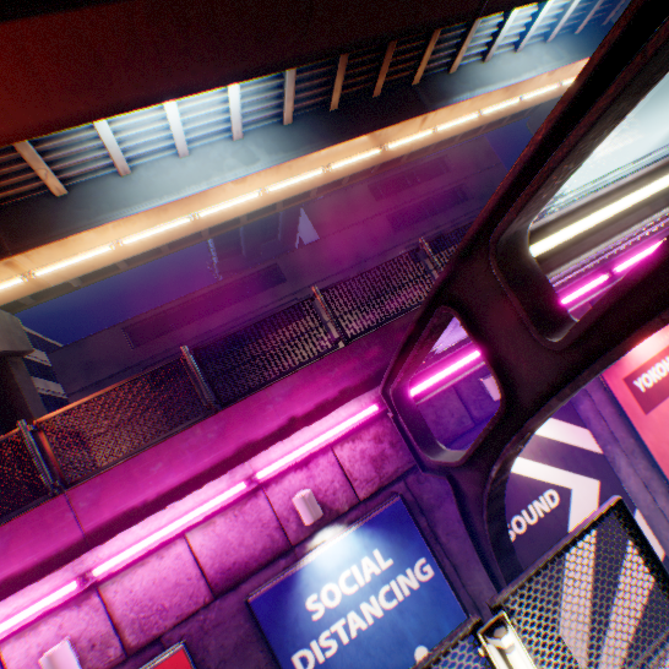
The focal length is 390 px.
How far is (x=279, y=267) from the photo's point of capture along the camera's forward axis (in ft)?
96.0

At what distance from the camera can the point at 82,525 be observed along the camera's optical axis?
5476mm

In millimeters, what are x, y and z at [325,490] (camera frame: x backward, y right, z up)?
(-6035, -129, -2443)

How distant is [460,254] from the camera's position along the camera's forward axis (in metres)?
2.77

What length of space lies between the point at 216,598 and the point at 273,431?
239 cm

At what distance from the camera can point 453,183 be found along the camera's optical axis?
33.9 meters

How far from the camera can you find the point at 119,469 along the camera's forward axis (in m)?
5.72

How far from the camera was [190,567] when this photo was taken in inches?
216

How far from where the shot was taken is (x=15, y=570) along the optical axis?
5228 mm

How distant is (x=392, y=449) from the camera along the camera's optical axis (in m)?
6.37

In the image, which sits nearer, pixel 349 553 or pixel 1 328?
pixel 349 553

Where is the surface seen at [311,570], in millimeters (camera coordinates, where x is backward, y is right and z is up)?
(-5620, -318, -3449)

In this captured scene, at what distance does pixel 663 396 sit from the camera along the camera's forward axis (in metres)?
7.39

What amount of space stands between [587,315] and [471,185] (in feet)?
119

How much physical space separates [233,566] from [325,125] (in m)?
13.2

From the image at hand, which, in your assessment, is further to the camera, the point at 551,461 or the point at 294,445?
the point at 551,461

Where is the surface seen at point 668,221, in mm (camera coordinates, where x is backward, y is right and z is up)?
(-8533, 7507, 2531)

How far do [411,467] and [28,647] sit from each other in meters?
5.59

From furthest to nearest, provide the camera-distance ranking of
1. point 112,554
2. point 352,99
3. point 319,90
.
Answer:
point 352,99 > point 319,90 > point 112,554

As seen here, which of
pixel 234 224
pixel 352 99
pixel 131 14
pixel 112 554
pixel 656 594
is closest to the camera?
pixel 112 554

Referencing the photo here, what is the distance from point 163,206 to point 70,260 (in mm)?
3179

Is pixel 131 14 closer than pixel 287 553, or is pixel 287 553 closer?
pixel 287 553

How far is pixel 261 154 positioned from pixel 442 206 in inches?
975
